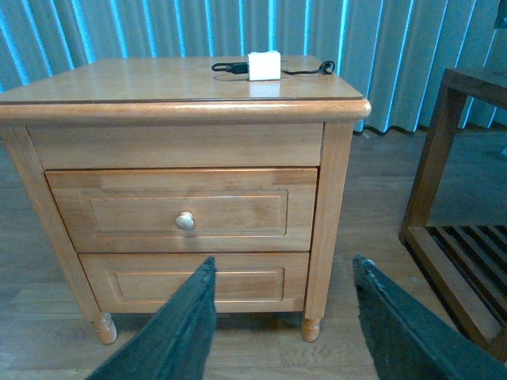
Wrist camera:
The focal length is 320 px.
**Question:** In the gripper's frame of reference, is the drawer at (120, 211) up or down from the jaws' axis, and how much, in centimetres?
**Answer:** down by 18.4 cm

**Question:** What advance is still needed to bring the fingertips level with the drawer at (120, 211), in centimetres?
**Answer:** approximately 30.9 cm

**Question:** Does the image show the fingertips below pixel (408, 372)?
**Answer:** no

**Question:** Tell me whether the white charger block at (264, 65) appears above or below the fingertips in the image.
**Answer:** above

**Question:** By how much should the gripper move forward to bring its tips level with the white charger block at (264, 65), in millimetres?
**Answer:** approximately 411 mm

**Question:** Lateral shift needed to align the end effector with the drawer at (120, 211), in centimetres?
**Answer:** left by 20.4 cm

